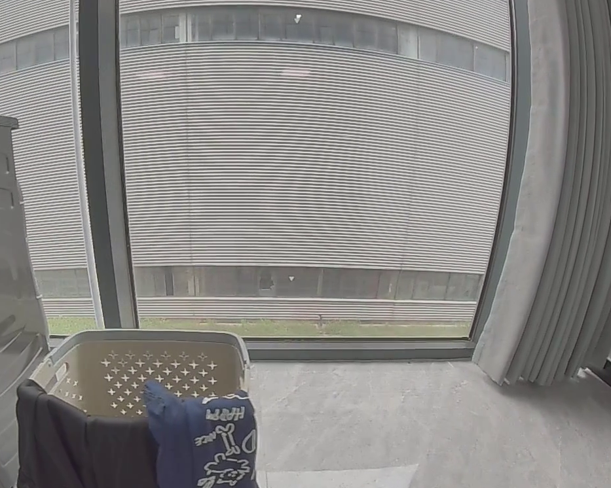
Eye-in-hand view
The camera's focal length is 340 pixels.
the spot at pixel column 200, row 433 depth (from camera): 39.1 cm.
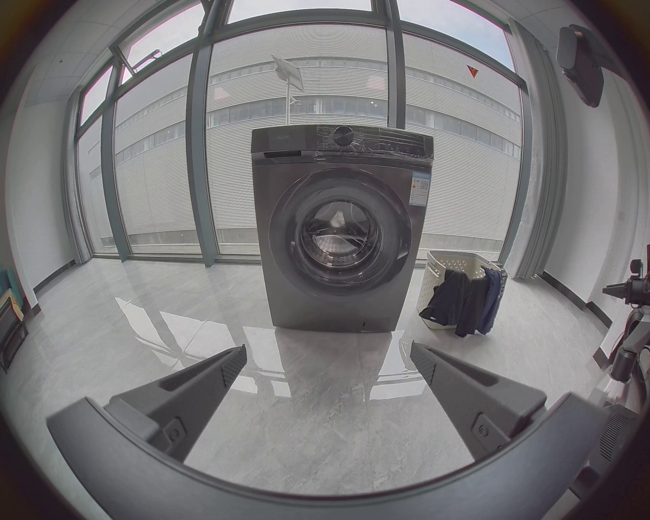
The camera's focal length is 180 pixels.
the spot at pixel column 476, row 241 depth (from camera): 139.3 cm.
